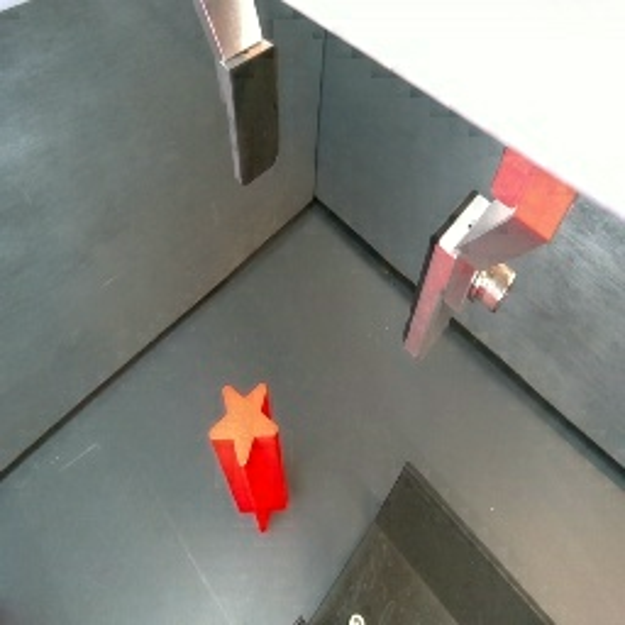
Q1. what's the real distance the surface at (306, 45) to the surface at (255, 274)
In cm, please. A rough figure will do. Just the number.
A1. 17

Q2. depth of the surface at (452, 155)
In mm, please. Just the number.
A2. 313

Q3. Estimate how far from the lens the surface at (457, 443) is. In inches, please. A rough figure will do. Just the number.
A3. 12

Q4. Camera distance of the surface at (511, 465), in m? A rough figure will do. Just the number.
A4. 0.29

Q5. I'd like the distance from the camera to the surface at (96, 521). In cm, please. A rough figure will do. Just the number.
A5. 27

